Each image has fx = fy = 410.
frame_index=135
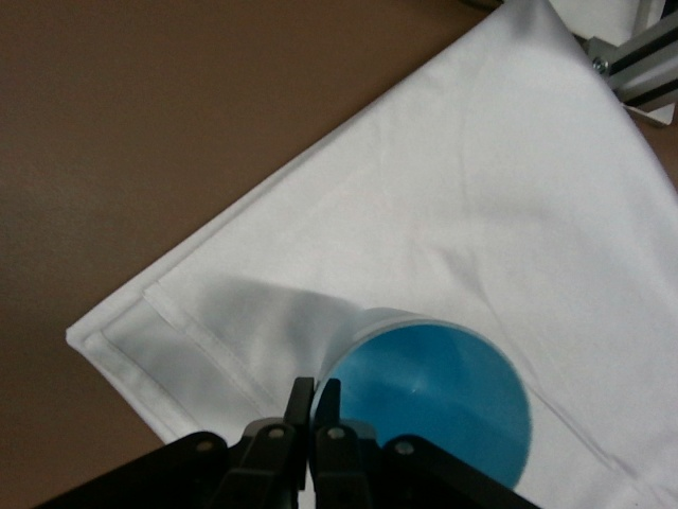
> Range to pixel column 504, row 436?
16.5 cm
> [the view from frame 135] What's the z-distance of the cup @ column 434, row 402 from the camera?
20.0 cm
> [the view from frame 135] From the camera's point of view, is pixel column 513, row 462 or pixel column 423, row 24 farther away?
Pixel column 423, row 24
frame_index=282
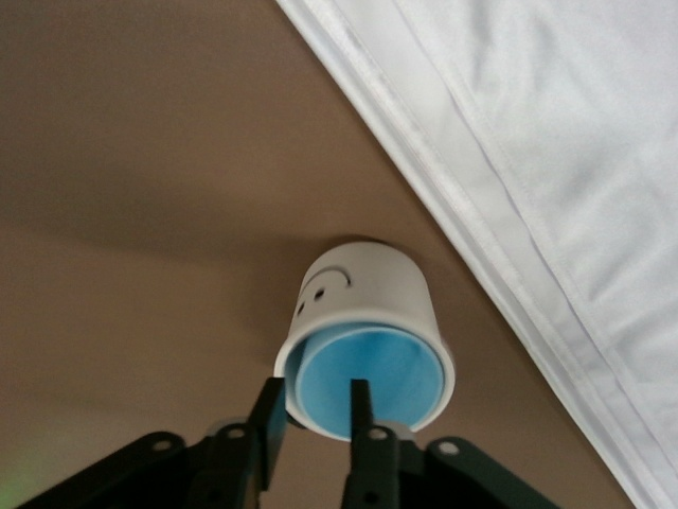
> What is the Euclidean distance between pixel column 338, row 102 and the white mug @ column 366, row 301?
11.5 cm
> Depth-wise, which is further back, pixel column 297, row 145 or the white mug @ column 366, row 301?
Pixel column 297, row 145
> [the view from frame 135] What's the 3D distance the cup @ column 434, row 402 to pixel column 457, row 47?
23.0 cm
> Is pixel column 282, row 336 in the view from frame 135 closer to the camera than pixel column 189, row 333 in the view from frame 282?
Yes
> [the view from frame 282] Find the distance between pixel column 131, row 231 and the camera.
27.0 cm
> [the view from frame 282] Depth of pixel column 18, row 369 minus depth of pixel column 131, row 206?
6.2 cm
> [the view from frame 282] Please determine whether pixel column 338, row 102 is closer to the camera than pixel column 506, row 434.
Yes
